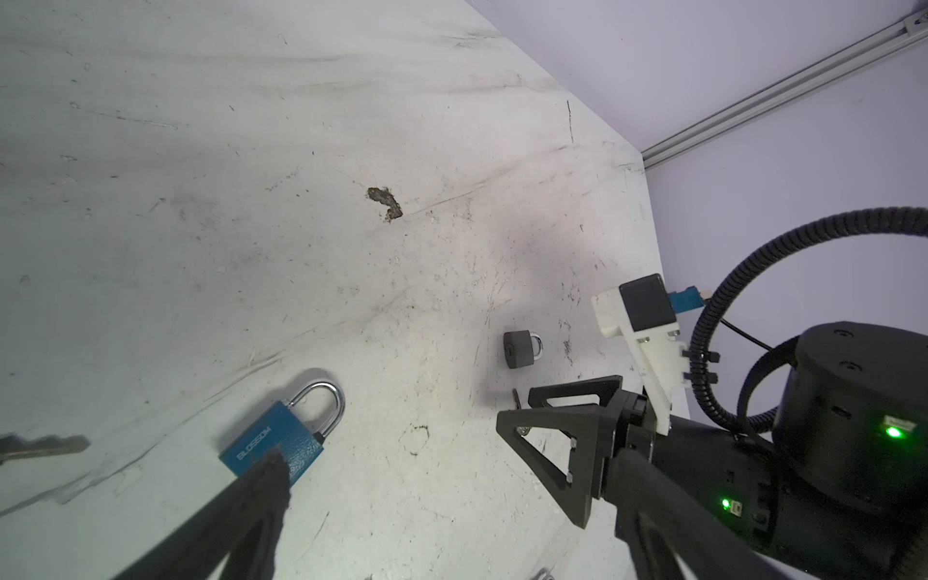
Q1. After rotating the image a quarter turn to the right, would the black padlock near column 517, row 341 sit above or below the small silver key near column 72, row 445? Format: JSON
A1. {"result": "below"}

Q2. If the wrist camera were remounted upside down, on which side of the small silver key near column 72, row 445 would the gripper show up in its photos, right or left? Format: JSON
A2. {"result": "left"}

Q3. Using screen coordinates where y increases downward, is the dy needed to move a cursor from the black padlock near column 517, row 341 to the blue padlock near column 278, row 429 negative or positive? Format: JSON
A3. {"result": "positive"}

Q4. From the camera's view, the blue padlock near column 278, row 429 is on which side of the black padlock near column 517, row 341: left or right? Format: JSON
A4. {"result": "left"}

